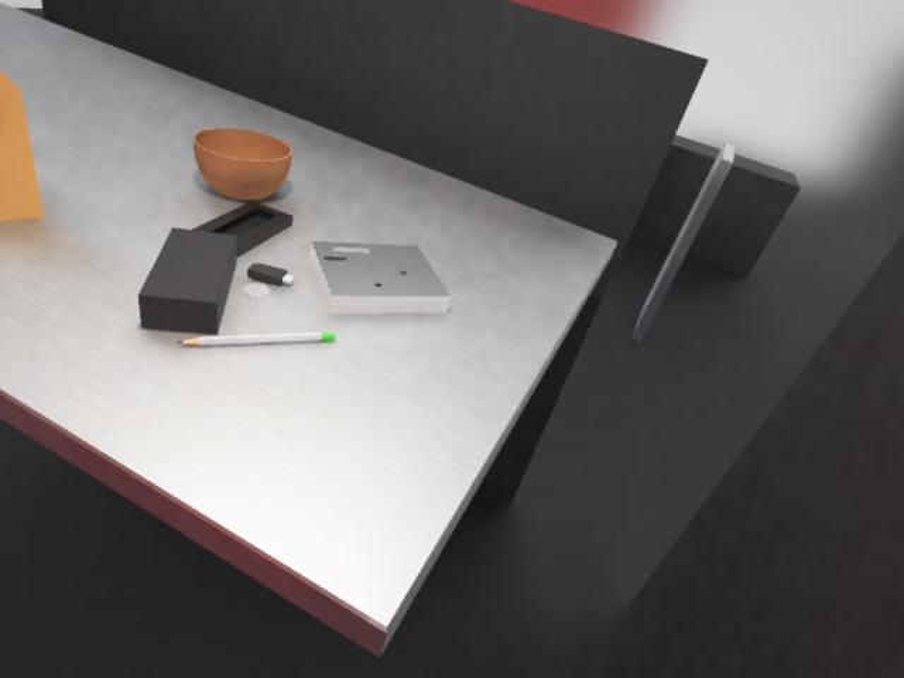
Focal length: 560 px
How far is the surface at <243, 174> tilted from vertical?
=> 7°
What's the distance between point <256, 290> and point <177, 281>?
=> 8 centimeters
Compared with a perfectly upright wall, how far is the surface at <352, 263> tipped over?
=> 89°
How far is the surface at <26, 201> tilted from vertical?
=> 0°
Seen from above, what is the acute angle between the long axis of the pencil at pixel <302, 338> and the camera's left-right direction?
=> 22°
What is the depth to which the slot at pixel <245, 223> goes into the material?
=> 1 centimeter
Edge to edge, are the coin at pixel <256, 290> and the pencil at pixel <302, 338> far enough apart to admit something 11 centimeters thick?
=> nope
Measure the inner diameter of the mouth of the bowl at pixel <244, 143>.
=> 11 centimeters
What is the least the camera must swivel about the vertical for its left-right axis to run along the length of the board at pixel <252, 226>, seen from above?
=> 72°
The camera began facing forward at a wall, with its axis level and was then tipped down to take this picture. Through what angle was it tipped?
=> 33°
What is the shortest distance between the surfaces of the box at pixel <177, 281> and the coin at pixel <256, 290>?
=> 1 centimeter
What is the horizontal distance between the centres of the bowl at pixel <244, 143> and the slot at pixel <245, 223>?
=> 12 centimeters
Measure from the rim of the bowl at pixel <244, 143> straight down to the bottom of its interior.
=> 5 centimeters
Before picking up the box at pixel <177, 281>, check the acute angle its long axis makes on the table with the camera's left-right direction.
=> 80°
